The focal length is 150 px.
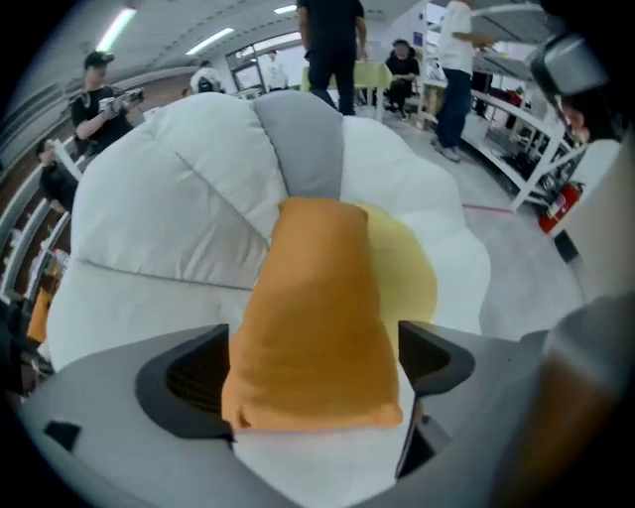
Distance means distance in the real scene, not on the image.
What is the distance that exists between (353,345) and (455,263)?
1.003 ft

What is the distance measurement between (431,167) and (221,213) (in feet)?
1.612

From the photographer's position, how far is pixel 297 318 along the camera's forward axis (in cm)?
12.2

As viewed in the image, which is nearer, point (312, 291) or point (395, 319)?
point (312, 291)

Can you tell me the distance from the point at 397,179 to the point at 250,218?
1.153 feet

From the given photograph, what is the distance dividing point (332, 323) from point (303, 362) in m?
0.040

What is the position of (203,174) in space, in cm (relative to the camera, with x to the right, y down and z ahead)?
(-19.8, -13.8, 20.5)

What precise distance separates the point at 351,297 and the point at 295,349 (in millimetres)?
71

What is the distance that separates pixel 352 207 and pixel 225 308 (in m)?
0.272

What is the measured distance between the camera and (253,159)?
0.840 ft

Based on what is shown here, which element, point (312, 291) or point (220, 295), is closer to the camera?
point (312, 291)

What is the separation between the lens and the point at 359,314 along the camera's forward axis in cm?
13.3

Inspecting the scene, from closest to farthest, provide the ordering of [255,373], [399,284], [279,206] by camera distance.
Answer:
[255,373] → [399,284] → [279,206]

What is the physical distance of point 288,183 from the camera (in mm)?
339

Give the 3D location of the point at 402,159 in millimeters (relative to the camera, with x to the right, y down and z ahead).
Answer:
(209, -234, 307)

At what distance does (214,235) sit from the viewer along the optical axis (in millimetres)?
219

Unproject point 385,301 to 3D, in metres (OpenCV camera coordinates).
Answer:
(0.113, 0.080, 0.232)

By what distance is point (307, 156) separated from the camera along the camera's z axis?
31.9 centimetres

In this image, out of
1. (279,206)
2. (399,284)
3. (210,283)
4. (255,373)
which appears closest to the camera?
(255,373)

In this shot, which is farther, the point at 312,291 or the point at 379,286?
the point at 379,286

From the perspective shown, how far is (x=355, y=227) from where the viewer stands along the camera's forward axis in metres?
0.221

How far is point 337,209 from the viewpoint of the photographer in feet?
0.776

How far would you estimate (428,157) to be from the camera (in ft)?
3.086
